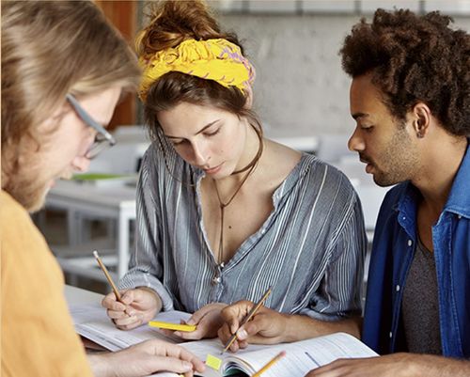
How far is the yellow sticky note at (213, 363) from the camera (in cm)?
210.1
